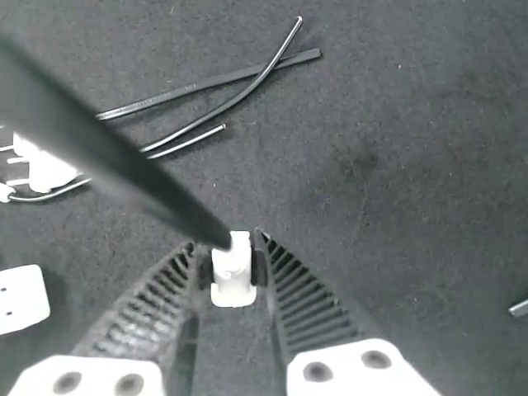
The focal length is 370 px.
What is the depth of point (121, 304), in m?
0.09
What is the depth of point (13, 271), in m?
0.18
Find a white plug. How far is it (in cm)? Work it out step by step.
Location: (231, 276)
Opposite edges: (213, 269), (251, 269)
Size in the image = 251 - 213 = 38 px
Real size ≈ 1.2 cm
Depth = focal length * real size / size in the image = 370 * 1.2 / 38 = 11.7 cm
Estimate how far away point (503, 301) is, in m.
0.16
